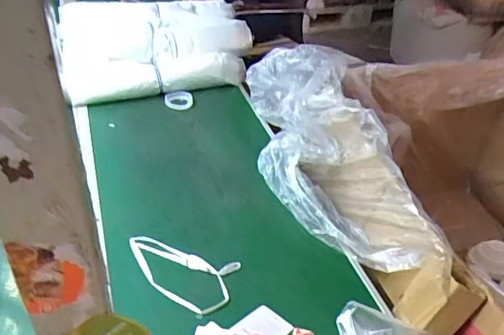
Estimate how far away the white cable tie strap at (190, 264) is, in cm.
65.7
